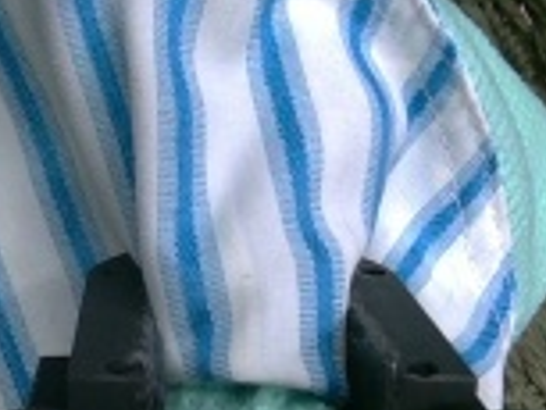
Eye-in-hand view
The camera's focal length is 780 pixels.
Between the point at (x=194, y=333) and the point at (x=87, y=222), which is at greater depth?
[A] the point at (x=87, y=222)
[B] the point at (x=194, y=333)
[A] the point at (x=87, y=222)

Estimate how far from the lens the striped cloth at (x=126, y=108) is.
[A] 80 centimeters
[B] 39 centimeters
[C] 9 centimeters
[D] 19 centimeters
[C] 9 centimeters

What is the depth value of the point at (x=269, y=123)?
[A] 7 centimeters
[B] 9 centimeters
[B] 9 centimeters

How far is the point at (x=169, y=333) from me, looking through this camera?
[A] 6 centimeters
[B] 13 centimeters
[C] 9 centimeters
[D] 20 centimeters
[C] 9 centimeters

Tell me the distance from the camera to the point at (x=201, y=265).
[A] 9 centimeters
[B] 12 centimeters
[A] 9 centimeters

